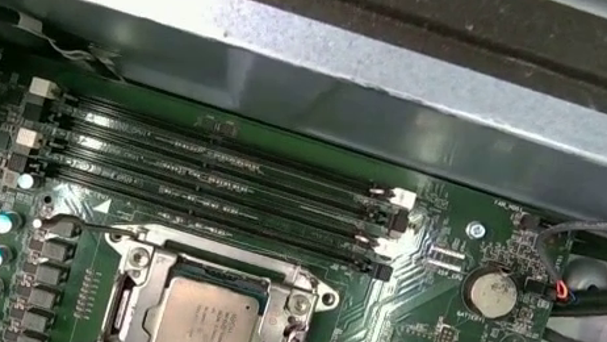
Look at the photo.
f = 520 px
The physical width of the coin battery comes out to 2.3 centimetres.
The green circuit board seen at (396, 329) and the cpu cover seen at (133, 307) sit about 11.4 centimetres from each other.
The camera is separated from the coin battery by 22.0 centimetres.
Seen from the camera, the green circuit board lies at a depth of 22.7 centimetres.
